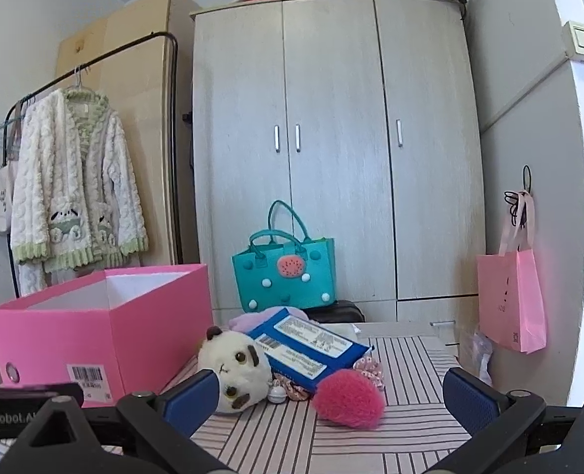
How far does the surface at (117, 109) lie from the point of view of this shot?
1.4 m from the camera.

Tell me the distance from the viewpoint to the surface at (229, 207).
Depth: 1.3 m.

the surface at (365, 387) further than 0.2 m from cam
Yep.

